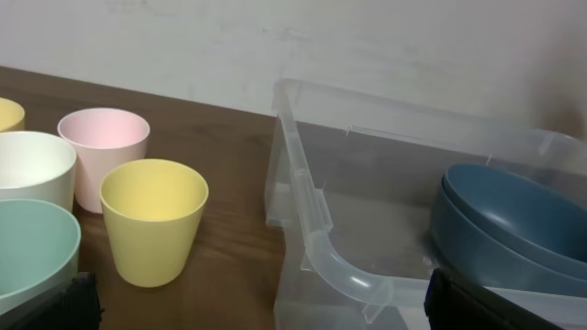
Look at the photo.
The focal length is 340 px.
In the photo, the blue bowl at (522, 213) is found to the right of the gripper.
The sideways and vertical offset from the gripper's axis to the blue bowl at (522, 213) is 312 mm right and 152 mm down.
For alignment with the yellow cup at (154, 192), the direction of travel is left.
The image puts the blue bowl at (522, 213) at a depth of 398 mm.
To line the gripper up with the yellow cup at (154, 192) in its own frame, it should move 87 mm left and 76 mm down.
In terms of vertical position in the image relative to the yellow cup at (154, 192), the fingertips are further down.
